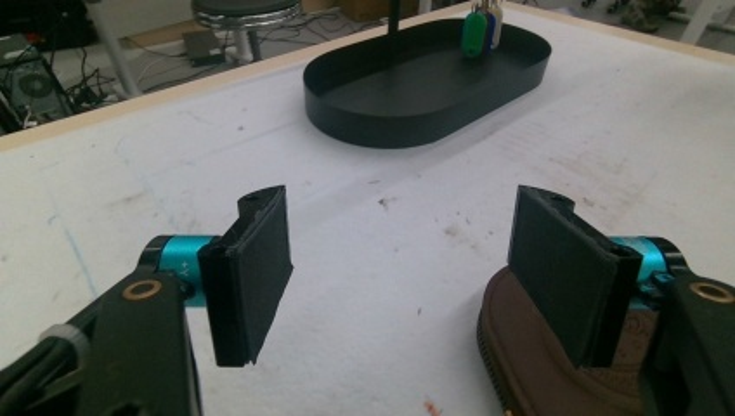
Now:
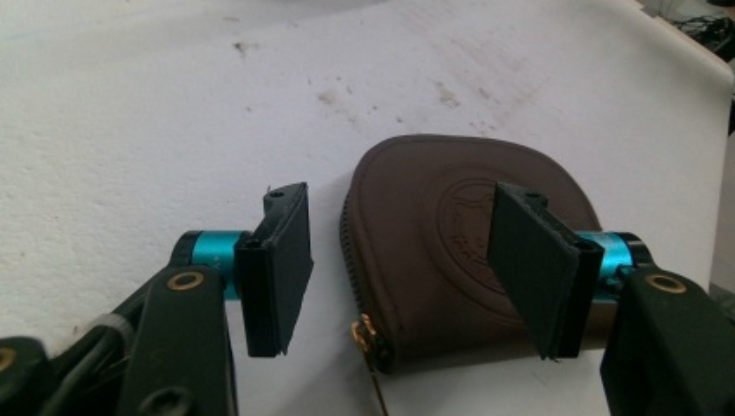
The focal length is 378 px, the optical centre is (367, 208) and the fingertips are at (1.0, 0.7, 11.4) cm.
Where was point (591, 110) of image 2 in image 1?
[713, 197]
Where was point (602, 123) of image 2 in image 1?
[730, 209]
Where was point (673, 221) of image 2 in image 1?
out of view
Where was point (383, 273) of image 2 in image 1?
[518, 374]
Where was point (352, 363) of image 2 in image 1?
out of view
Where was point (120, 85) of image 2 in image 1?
[312, 246]
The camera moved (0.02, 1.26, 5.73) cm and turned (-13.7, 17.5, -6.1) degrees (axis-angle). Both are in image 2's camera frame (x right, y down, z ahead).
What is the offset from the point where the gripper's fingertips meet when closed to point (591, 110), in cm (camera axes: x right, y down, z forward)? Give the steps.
In image 1: (713, 197)
Lens distortion: small
Corrected for the turn = (713, 197) rotated by (13.7, -17.5, 6.1) degrees = (552, 140)
Disparity in x = 552 − 591 = -39 px
Pixels from centre = 552 − 367 = 185 px
Depth = (focal length × move right − pixels from centre × move ahead) ÷ disparity = (378 × 0.02 − 185 × 5.73) ÷ (-39) = (7.56 − 1060.05) ÷ (-39) = -1052.49 ÷ (-39) = 27.0 cm
Right of the camera ≈ 16.2 cm
Down from the camera ≈ -7.1 cm
From the fingertips = (right, down, depth) − fingertips = (16.2, -7.1, 27.0) − (1.0, 0.7, 11.4) = (15.2, -7.8, 15.6) cm
Would the fingertips close on that exact spot? no
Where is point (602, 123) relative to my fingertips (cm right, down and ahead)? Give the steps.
In image 1: (730, 209)
Lens distortion: small
Corrected for the turn = (730, 209) rotated by (13.7, -17.5, 6.1) degrees = (560, 152)
Disparity in x = 560 − 602 = -42 px
Pixels from centre = 560 − 367 = 193 px
Depth = (focal length × move right − pixels from centre × move ahead) ÷ disparity = (378 × 0.02 − 193 × 5.73) ÷ (-42) = (7.56 − 1105.89) ÷ (-42) = -1098.33 ÷ (-42) = 26.2 cm
Right of the camera = (x − centre x) × depth ÷ focal length = (602 − 367) × 26.2 ÷ 378 = 16.3 cm
Down from the camera = (y − centre y) × depth ÷ focal length = (123 − 208) × 26.2 ÷ 378 = -5.9 cm
From the fingertips = (right, down, depth) − fingertips = (16.3, -5.9, 26.2) − (1.0, 0.7, 11.4) = (15.3, -6.6, 14.8) cm
Would the fingertips close on that exact spot? no
